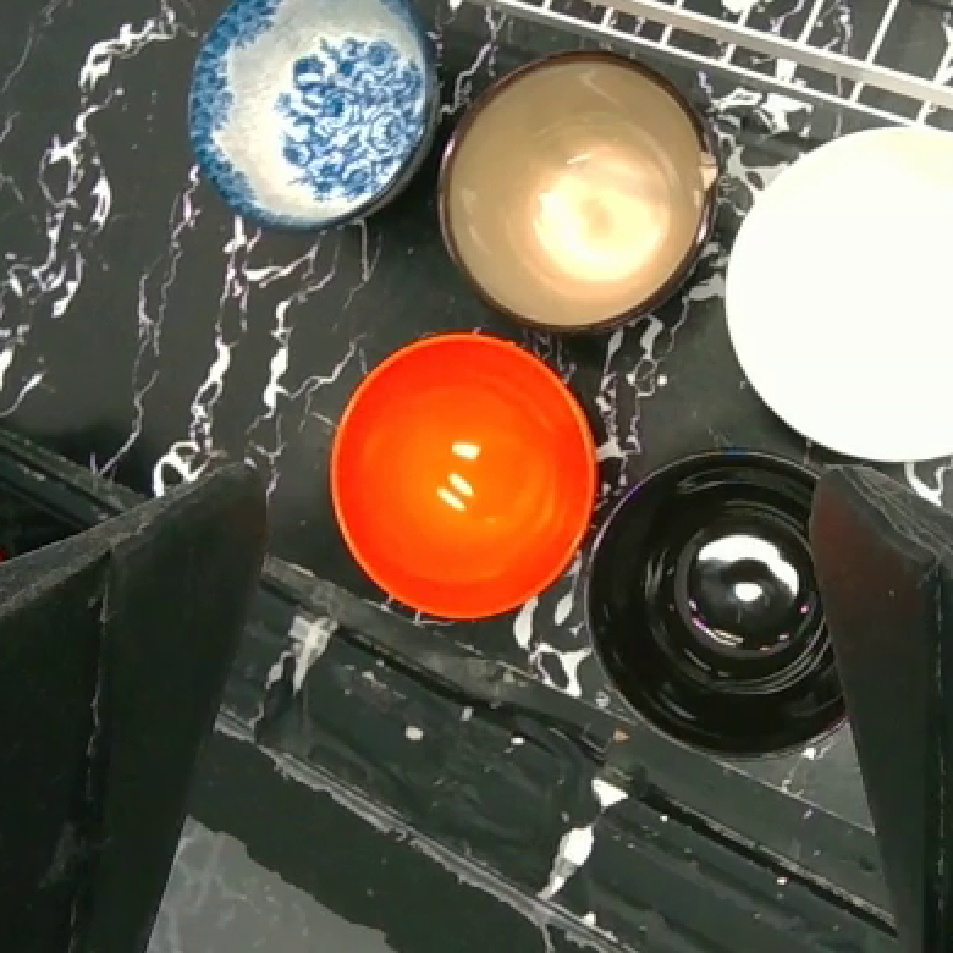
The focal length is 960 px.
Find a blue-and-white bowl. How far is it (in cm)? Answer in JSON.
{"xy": [314, 79], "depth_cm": 45.6}
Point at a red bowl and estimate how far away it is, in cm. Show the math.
Pixel: (460, 465)
Endpoints: (463, 335), (463, 617)
Size in pixels = 617 - 335 = 282 px
Real size ~ 11.2 cm
Distance from the camera = focal length * real size / size in pixels = 960 * 11.2 / 282 = 38.1 cm
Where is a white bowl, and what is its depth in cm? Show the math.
Pixel: (900, 287)
Endpoints: (902, 128), (902, 460)
Size in pixels = 460 - 128 = 332 px
Real size ~ 11.6 cm
Distance from the camera = focal length * real size / size in pixels = 960 * 11.6 / 332 = 33.5 cm
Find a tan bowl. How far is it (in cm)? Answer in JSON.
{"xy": [580, 172], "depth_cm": 42.0}
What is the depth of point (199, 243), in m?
0.487
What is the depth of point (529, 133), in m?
0.401
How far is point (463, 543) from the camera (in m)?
0.405
